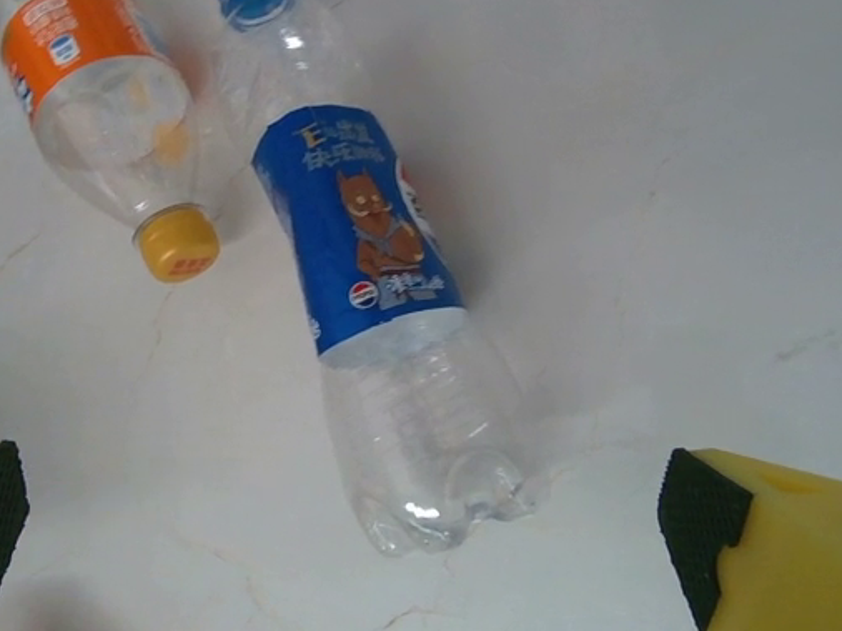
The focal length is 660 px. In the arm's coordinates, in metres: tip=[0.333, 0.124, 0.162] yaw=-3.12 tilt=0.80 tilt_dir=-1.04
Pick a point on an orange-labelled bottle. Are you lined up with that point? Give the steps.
Orange-labelled bottle: at (77, 70)
Going straight down, the gripper lands at: (513, 430)
Error right in the picture ≈ -0.159 m
Error up in the picture ≈ 0.135 m
Picture right, in the arm's axes = (cos(yaw), sin(yaw)) = (cos(-3.12), sin(-3.12)) = (-1.000, -0.022)
Picture up, in the arm's axes = (-sin(yaw), cos(yaw)) = (0.022, -1.000)
Move = error right * picture right + error up * picture up = -0.159 * (-1.000, -0.022) + 0.135 * (0.022, -1.000) = (0.162, -0.132) m
New position = tip + move = (0.333, 0.124) + (0.162, -0.132) = (0.495, -0.008) m
Distance to move = sqrt(0.162^2 + (-0.132)^2) = 0.209 m
Lined up (within 0.02 m)? 0.209 >= 0.02, so no
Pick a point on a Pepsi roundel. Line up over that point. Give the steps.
Pepsi roundel: at (365, 292)
Going straight down, the gripper lands at: (513, 430)
Error right in the picture ≈ -0.034 m
Error up in the picture ≈ 0.040 m
Picture right, in the arm's axes = (cos(yaw), sin(yaw)) = (cos(-3.12), sin(-3.12)) = (-1.000, -0.022)
Picture up, in the arm's axes = (-sin(yaw), cos(yaw)) = (0.022, -1.000)
Move = error right * picture right + error up * picture up = -0.034 * (-1.000, -0.022) + 0.040 * (0.022, -1.000) = (0.035, -0.039) m
New position = tip + move = (0.333, 0.124) + (0.035, -0.039) = (0.368, 0.085) m
Distance to move = sqrt(0.035^2 + (-0.039)^2) = 0.052 m
Already lined up (within 0.02 m)? 0.052 >= 0.02, so no
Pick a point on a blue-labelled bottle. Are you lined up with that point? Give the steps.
Blue-labelled bottle: at (361, 237)
Going straight down, the gripper lands at: (513, 430)
Error right in the picture ≈ -0.037 m
Error up in the picture ≈ 0.056 m
Picture right, in the arm's axes = (cos(yaw), sin(yaw)) = (cos(-3.12), sin(-3.12)) = (-1.000, -0.022)
Picture up, in the arm's axes = (-sin(yaw), cos(yaw)) = (0.022, -1.000)
Move = error right * picture right + error up * picture up = -0.037 * (-1.000, -0.022) + 0.056 * (0.022, -1.000) = (0.038, -0.055) m
New position = tip + move = (0.333, 0.124) + (0.038, -0.055) = (0.371, 0.069) m
Distance to move = sqrt(0.038^2 + (-0.055)^2) = 0.067 m
Lined up (within 0.02 m)? 0.067 >= 0.02, so no
